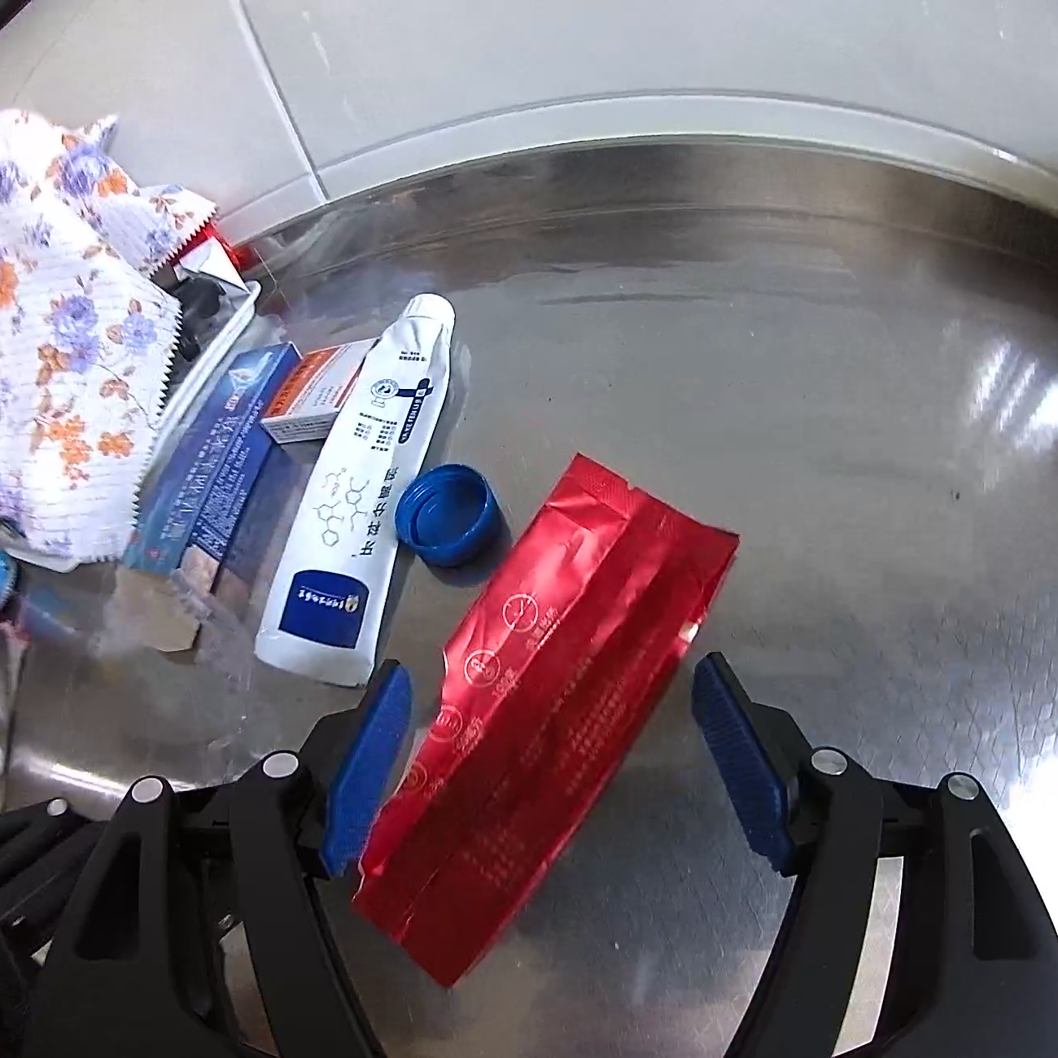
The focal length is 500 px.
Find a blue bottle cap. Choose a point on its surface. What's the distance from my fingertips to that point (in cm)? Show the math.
Where the fingertips would meet: at (559, 672), depth ≈ 12.9 cm
Blue bottle cap: at (451, 512), depth ≈ 15.4 cm
Forward = object depth - fingertip depth = 15.4 - 12.9 = 2.5 cm
Right of the fingertips ≈ -3.4 cm
Down from the fingertips ≈ -4.4 cm
Straight-line distance = √(forward² + right² + down²) = √(2.5² + (-3.4)² + (-4.4)²) = 6.1 cm
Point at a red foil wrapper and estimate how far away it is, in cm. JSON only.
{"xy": [557, 717], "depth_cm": 11.6}
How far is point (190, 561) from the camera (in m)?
0.156
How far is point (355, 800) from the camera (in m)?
0.074
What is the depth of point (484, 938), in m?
0.090
